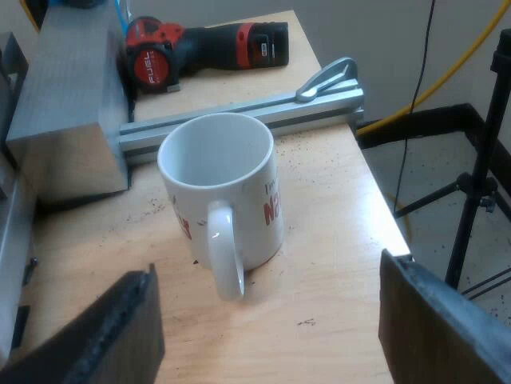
A grasp on the white mug requires a jaw opening of about 7.6cm.
Measured in 3D, the distance from the wooden table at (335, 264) to the white mug at (223, 192) is 11.4cm.
Judging from the image, the white mug is about 12.1cm long.
Given the wooden table and the red-black drill, the farther one from the lens is the red-black drill.
